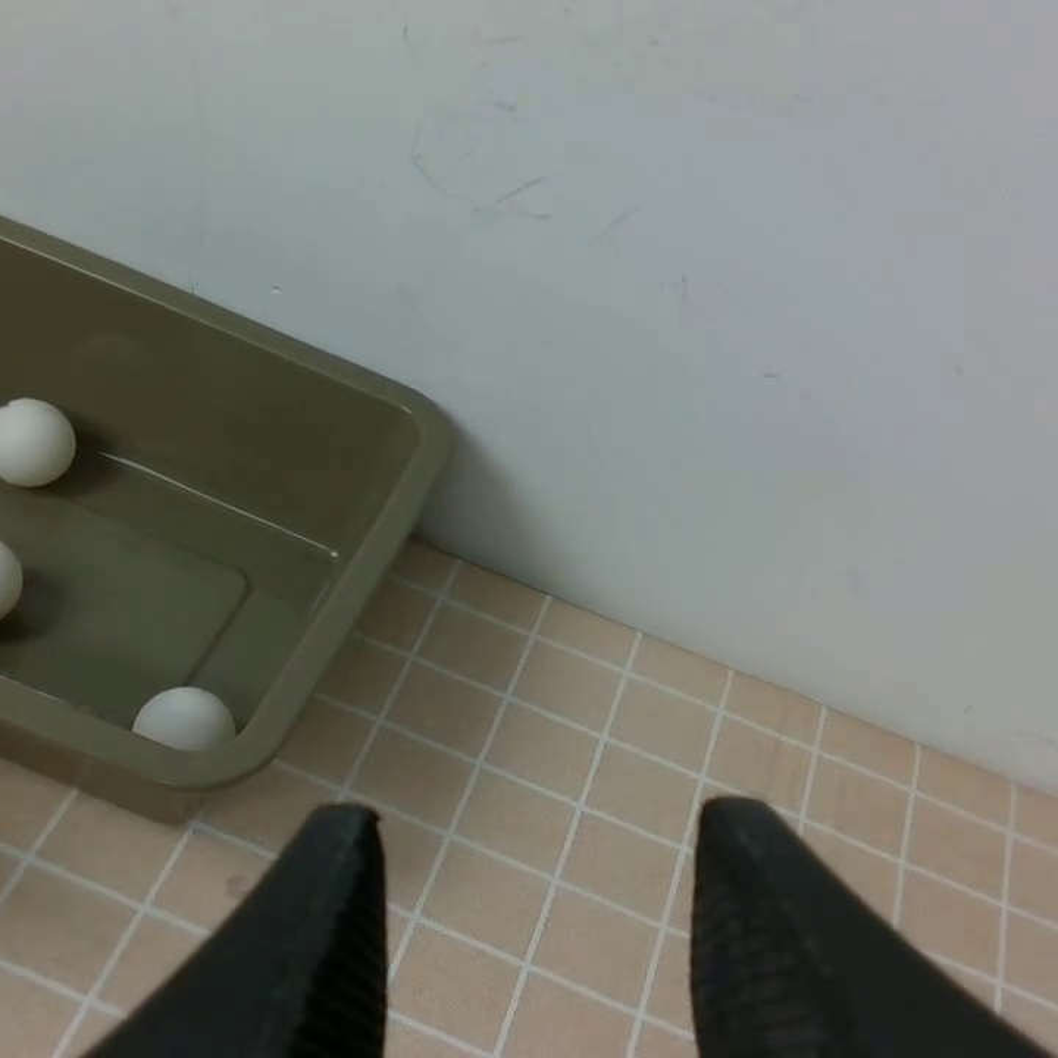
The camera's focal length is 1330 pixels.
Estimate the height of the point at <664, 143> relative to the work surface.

about 9.7 inches

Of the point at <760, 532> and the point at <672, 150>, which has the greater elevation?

the point at <672, 150>

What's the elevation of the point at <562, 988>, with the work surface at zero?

about 0.0 inches

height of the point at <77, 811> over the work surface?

about 0.0 inches

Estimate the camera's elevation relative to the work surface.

about 19.2 inches

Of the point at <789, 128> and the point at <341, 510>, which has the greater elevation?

the point at <789, 128>

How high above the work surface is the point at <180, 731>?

about 1.5 inches

